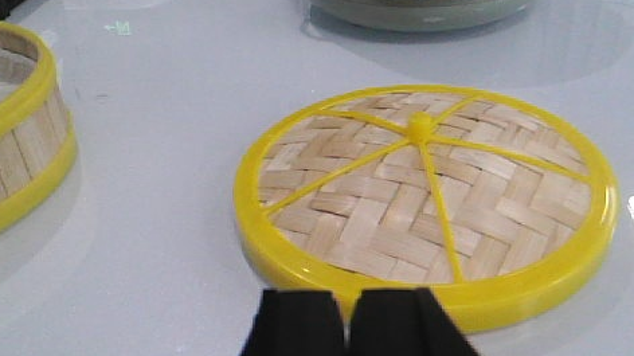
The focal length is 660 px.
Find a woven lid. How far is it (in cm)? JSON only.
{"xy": [425, 203], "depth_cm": 34.3}
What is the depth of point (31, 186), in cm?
40.1
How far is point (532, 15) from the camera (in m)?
0.640
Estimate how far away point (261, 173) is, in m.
0.392
